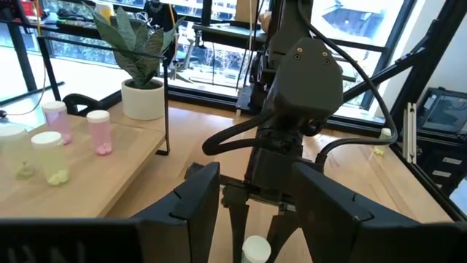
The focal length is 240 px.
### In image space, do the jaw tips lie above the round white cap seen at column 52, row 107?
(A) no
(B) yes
A

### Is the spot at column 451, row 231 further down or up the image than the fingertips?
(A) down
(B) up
A

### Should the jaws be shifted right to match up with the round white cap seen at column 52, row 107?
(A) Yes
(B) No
B

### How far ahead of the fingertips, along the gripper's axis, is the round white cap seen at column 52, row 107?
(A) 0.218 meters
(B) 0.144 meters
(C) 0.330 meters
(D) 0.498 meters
A

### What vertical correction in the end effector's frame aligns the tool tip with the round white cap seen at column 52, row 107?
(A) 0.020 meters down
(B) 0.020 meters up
A

